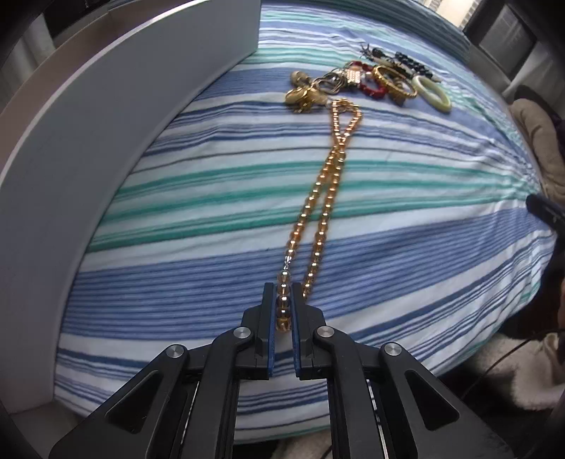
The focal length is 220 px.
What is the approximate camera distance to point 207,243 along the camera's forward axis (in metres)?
0.136

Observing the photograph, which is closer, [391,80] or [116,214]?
[116,214]

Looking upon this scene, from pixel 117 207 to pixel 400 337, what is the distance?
23.5 cm

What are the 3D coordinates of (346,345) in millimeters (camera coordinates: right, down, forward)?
(23, 39, 66)

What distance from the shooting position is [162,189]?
0.142m

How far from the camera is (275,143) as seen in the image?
0.163 metres

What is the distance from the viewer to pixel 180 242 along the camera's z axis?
0.439 ft

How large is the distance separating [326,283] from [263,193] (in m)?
0.074

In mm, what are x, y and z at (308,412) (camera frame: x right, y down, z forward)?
(19, 119, 109)

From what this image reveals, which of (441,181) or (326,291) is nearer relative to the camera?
(326,291)

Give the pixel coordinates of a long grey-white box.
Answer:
(88, 148)

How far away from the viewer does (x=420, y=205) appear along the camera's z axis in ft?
0.538

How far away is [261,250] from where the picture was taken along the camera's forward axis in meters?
0.138

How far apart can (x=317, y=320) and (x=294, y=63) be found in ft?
0.873

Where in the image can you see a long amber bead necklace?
(329,198)

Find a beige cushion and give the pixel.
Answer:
[536, 141]

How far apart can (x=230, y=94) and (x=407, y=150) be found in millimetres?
183

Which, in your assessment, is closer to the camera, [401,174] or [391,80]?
[401,174]

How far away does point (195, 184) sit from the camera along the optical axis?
0.146m

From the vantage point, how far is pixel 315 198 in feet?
0.495
